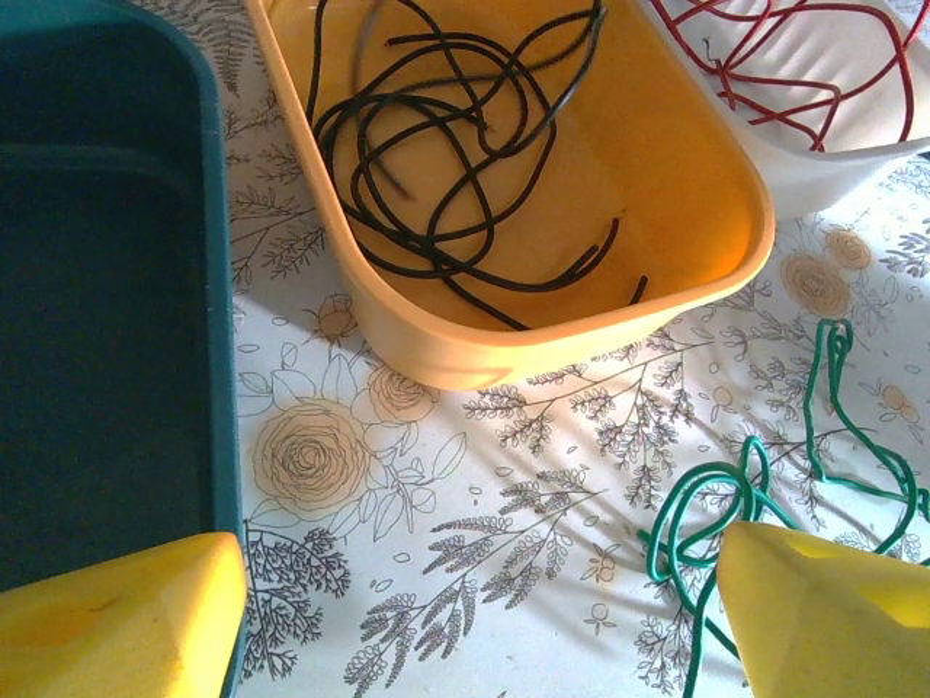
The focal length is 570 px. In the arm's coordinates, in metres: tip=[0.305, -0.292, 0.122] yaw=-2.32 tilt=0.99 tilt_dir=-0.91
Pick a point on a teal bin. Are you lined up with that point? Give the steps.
Teal bin: at (102, 291)
Going straight down, the gripper lands at: (407, 612)
Error right in the picture ≈ -0.116 m
Error up in the picture ≈ 0.103 m
Picture right, in the arm's axes = (cos(yaw), sin(yaw)) = (cos(-2.32), sin(-2.32)) = (-0.681, -0.732)
Picture up, in the arm's axes = (-sin(yaw), cos(yaw)) = (0.732, -0.681)
Move = error right × picture right + error up × picture up = -0.116 × (-0.681, -0.732) + 0.103 × (0.732, -0.681) = (0.154, 0.015) m
Target = tip + move = (0.305, -0.292) + (0.154, 0.015) = (0.459, -0.277) m
Distance to move = √(0.154² + 0.015²) = 0.155 m
Lined up (within 0.02 m)? 0.155 ≥ 0.02, so no
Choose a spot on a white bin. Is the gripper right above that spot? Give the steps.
White bin: at (871, 160)
Going straight down, the gripper lands at: (407, 612)
Error right in the picture ≈ 0.181 m
Error up in the picture ≈ 0.170 m
Picture right, in the arm's axes = (cos(yaw), sin(yaw)) = (cos(-2.32), sin(-2.32)) = (-0.681, -0.732)
Picture up, in the arm's axes = (-sin(yaw), cos(yaw)) = (0.732, -0.681)
Move = error right × picture right + error up × picture up = 0.181 × (-0.681, -0.732) + 0.170 × (0.732, -0.681) = (0.001, -0.248) m
Target = tip + move = (0.305, -0.292) + (0.001, -0.248) = (0.306, -0.540) m
Distance to move = √(0.001² + (-0.248)²) = 0.248 m
Lined up (within 0.02 m)? 0.248 ≥ 0.02, so no
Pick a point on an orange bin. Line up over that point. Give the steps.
Orange bin: at (509, 349)
Going straight down, the gripper lands at: (407, 612)
Error right in the picture ≈ 0.019 m
Error up in the picture ≈ 0.064 m
Picture right, in the arm's axes = (cos(yaw), sin(yaw)) = (cos(-2.32), sin(-2.32)) = (-0.681, -0.732)
Picture up, in the arm's axes = (-sin(yaw), cos(yaw)) = (0.732, -0.681)
Move = error right × picture right + error up × picture up = 0.019 × (-0.681, -0.732) + 0.064 × (0.732, -0.681) = (0.034, -0.057) m
Target = tip + move = (0.305, -0.292) + (0.034, -0.057) = (0.339, -0.349) m
Distance to move = √(0.034² + (-0.057)²) = 0.066 m
Lined up before the move (within 0.02 m)? 0.066 ≥ 0.02, so no
